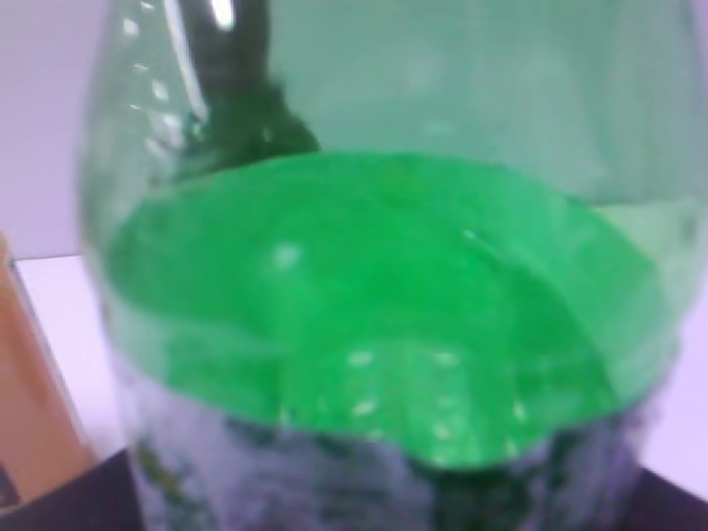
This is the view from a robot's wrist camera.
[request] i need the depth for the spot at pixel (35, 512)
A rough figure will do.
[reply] 6cm
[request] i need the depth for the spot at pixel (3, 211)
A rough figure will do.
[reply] 41cm
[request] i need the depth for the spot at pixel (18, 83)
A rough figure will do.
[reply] 37cm
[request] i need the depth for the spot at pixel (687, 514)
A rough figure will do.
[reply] 6cm
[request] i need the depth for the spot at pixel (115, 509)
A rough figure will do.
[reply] 6cm
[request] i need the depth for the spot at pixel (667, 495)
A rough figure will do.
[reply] 7cm
